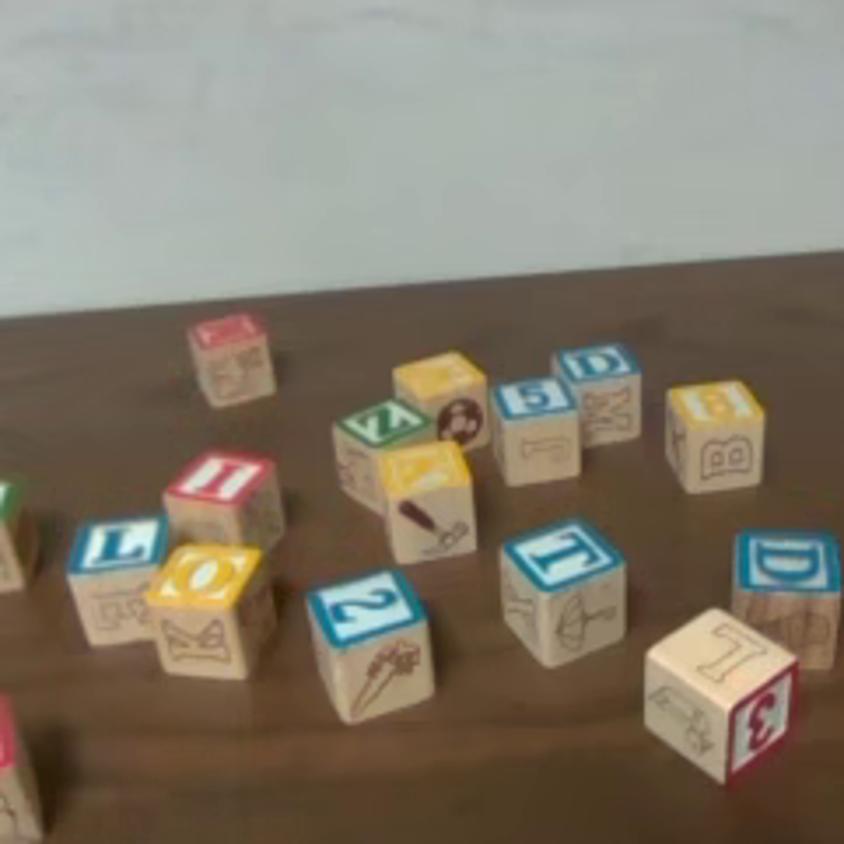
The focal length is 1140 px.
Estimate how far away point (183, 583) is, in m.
0.350
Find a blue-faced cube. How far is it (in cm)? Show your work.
Location: (562, 569)
Endpoints: (543, 529), (588, 654)
Apparent size = sqrt((588 - 543)**2 + (654 - 529)**2) = 133 px
Real size ~ 4.1 cm
Distance from the camera = focal length * real size / apparent size = 1140 * 4.1 / 133 = 35.1 cm
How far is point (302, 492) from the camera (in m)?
0.449
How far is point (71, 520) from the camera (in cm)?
44.2
